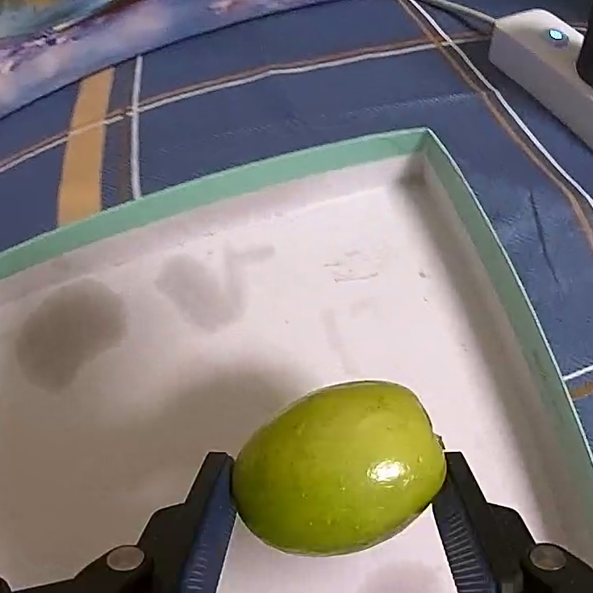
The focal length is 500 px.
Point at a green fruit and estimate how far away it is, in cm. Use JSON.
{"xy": [348, 465], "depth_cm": 9.6}
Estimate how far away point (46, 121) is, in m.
0.274
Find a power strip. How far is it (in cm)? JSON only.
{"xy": [536, 47], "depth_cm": 22.7}
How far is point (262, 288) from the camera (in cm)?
20.1
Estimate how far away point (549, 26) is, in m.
0.232
